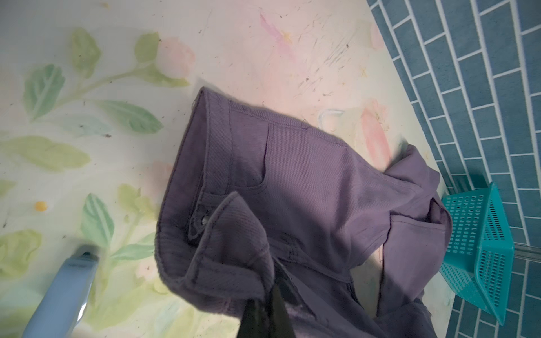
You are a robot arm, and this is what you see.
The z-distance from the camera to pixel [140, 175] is 19.8 centimeters.
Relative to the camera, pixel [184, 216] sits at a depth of 20.7 centimeters.
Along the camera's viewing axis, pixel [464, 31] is 36.9 centimeters out.
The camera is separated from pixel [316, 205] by 29.8 centimeters.
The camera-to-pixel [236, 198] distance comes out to 9.8 centimeters.
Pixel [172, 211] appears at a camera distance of 20.5 centimeters.
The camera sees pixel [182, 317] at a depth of 21.8 centimeters.
